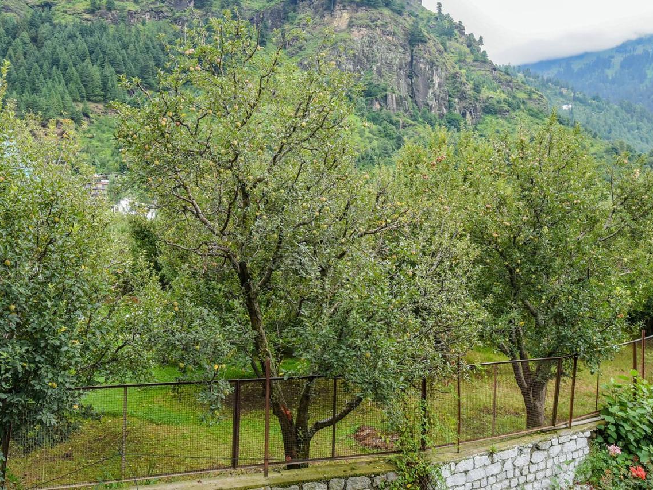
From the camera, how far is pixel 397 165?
22.1 metres

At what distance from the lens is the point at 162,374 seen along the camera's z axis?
1772 centimetres

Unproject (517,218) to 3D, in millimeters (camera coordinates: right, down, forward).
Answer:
(4687, -663, 12044)

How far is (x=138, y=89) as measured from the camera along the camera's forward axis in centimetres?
847

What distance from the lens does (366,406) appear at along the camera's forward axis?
29.0ft

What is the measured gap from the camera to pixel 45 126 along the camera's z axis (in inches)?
2666

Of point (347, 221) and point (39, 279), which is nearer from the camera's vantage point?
point (39, 279)

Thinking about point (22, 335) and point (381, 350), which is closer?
point (22, 335)

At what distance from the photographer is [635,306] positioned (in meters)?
19.1

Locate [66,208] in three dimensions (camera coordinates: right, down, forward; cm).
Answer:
(-362, -50, 661)

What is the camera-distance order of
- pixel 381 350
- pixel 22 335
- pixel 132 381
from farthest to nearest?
pixel 132 381 → pixel 381 350 → pixel 22 335

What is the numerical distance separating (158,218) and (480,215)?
7986 millimetres

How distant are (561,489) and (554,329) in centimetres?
343

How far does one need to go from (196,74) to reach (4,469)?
6.55 meters

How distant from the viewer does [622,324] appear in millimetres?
10949

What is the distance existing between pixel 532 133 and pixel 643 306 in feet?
42.5

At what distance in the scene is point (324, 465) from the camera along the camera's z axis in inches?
333

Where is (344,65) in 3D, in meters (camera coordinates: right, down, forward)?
(0.44, -4.33, 11.69)

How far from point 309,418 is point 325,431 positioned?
0.48 metres

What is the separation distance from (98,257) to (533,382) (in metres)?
9.78

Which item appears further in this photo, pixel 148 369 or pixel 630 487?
pixel 630 487

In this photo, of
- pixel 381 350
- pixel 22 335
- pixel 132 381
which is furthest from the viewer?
pixel 132 381

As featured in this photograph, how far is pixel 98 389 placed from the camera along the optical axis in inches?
275
